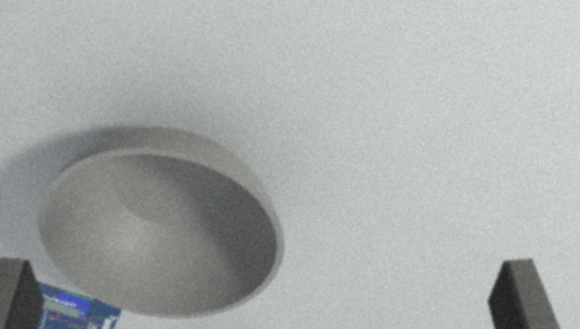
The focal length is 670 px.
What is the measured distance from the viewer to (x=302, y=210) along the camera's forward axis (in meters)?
0.33

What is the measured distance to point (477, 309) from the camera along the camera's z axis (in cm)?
38.4

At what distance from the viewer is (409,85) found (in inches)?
10.99

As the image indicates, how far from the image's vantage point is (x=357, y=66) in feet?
0.89

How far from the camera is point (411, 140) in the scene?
0.30m

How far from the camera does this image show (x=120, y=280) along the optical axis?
1.024ft

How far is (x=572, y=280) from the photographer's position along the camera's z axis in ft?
1.22

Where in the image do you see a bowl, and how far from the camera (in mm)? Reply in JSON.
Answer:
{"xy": [162, 224], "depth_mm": 324}

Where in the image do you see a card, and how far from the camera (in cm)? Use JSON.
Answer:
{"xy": [66, 314], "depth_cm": 38.0}
